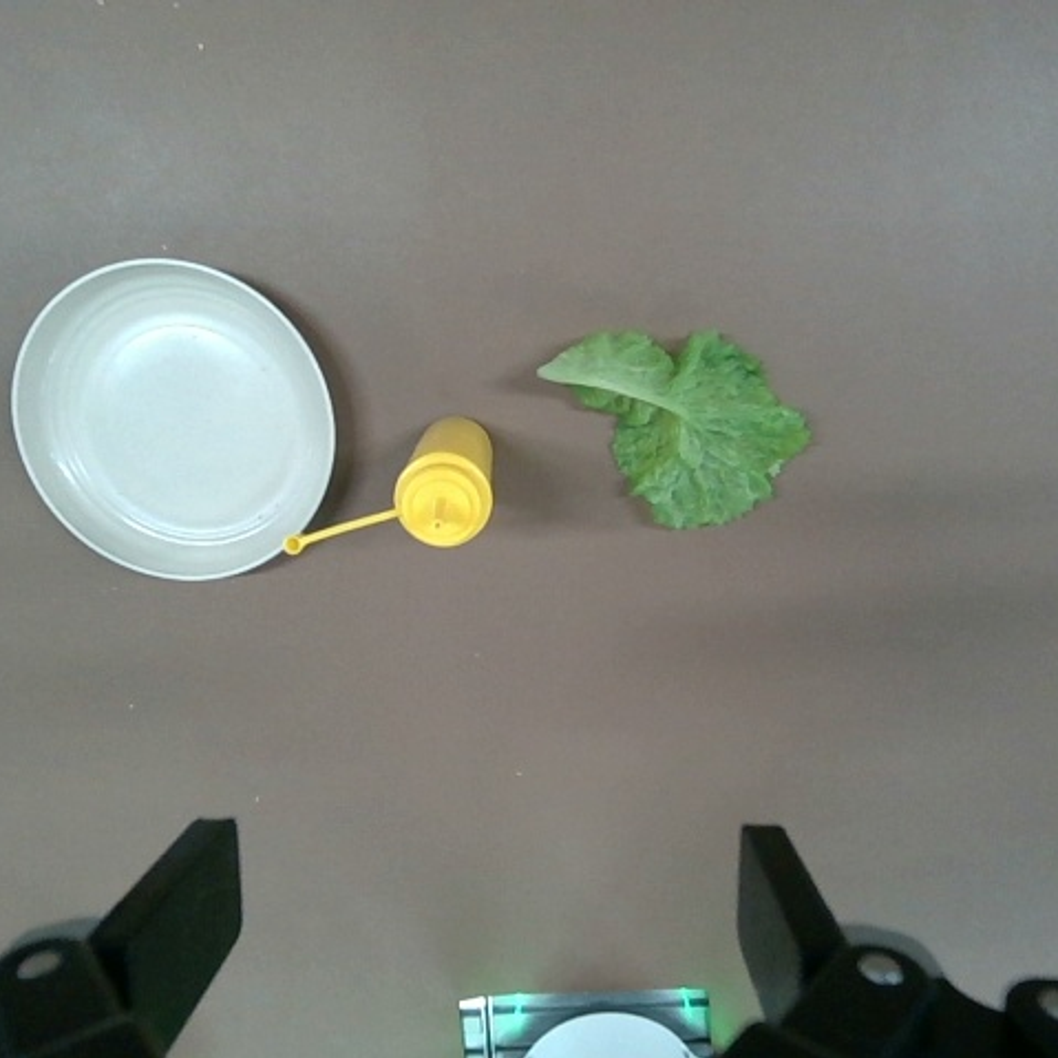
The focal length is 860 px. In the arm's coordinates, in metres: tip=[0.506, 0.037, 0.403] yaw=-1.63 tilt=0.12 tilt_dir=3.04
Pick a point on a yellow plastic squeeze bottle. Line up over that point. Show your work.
Yellow plastic squeeze bottle: at (442, 509)
Spot straight below the gripper: (532, 478)
Error right in the image ≈ -0.040 m
Error up in the image ≈ 0.012 m (as if seen from straight overhead; perspective puts the point's pixel below the landing spot)
Image right, in the arm's axes = (cos(yaw), sin(yaw)) = (cos(-1.63), sin(-1.63)) = (-0.059, -0.998)
Image up, in the arm's axes = (-sin(yaw), cos(yaw)) = (0.998, -0.059)
Move = error right × image right + error up × image up = -0.040 × (-0.059, -0.998) + 0.012 × (0.998, -0.059) = (0.014, 0.039) m
Target = tip + move = (0.506, 0.037) + (0.014, 0.039) = (0.520, 0.076) m
Distance to move = √(0.014² + 0.039²) = 0.041 m
Lined up to begin with (within 0.02 m)? 0.041 ≥ 0.02, so no
